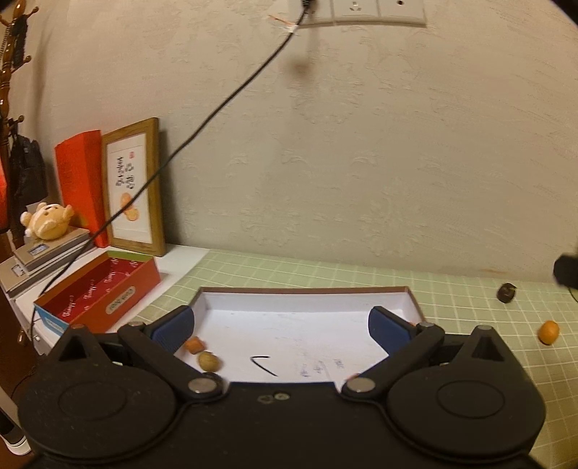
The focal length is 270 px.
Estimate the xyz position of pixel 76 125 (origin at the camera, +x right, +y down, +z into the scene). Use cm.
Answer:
(-75.1, -43.3, 68.0)

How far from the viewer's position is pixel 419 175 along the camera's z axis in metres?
0.445

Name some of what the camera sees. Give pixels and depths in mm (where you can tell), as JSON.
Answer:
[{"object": "orange fruit", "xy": [548, 331]}, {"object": "plush toy", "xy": [46, 219]}, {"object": "yellowish fruit", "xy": [208, 361], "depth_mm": 301}, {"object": "black cable", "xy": [217, 109]}, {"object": "dark fruit", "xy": [507, 292], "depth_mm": 360}, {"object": "red open carton", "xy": [98, 292]}]

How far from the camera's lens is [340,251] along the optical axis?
1.836 ft

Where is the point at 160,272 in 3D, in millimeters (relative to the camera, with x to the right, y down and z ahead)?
(-276, 60, 556)

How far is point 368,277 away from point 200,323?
12.08 inches

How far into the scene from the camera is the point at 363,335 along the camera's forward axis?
1.161 feet

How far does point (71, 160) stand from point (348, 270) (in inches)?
33.71

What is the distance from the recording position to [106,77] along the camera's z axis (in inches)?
22.22

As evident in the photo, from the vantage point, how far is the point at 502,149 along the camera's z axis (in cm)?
35.8

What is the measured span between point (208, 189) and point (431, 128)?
1.630 ft

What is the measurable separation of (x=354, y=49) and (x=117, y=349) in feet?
1.757

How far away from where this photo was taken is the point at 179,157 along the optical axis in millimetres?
596

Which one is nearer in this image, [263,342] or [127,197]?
[263,342]

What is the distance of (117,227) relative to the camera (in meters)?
0.672

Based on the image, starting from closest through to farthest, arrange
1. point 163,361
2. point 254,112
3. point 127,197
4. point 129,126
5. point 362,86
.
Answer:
point 163,361, point 362,86, point 254,112, point 129,126, point 127,197

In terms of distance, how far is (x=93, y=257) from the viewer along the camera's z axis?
0.647 m

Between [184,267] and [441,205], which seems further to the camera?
[184,267]
